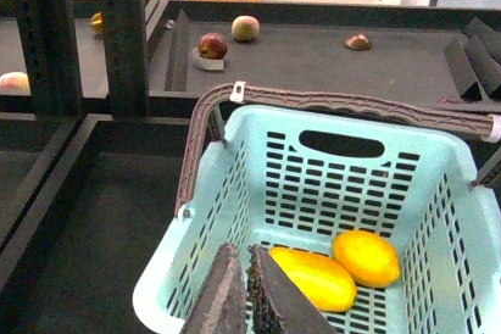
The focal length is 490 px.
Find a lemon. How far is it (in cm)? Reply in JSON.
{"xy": [365, 254], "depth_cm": 58.6}
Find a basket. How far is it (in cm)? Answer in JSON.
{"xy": [294, 177], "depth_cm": 65.3}
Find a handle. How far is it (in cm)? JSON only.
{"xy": [486, 126], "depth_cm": 37.5}
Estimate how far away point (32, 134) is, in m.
0.893
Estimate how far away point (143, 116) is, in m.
0.912
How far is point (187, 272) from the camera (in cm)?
44.7
